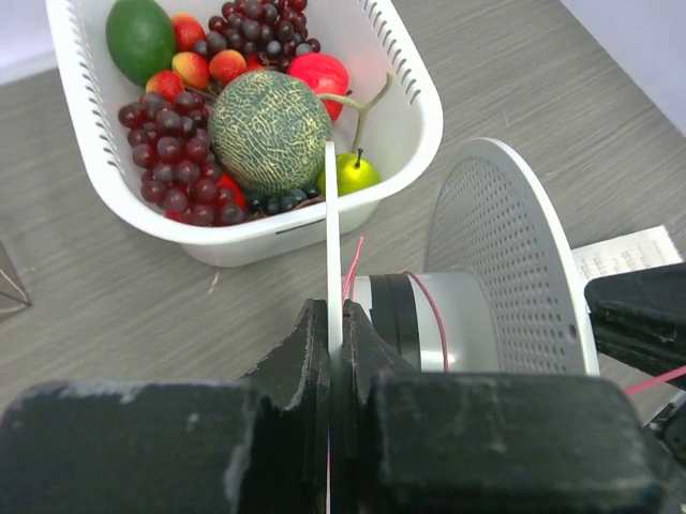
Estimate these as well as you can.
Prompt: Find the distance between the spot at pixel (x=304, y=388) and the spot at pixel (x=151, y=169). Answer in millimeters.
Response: 340 millimeters.

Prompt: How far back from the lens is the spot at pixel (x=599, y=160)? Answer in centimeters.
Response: 56.8 centimeters.

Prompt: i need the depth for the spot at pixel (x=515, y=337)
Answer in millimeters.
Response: 142 millimeters.

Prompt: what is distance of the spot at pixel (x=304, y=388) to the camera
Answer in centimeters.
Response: 7.3 centimeters.

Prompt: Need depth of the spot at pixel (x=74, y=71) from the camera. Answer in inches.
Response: 12.8 inches.

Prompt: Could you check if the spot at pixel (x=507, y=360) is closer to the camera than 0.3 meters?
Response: Yes.

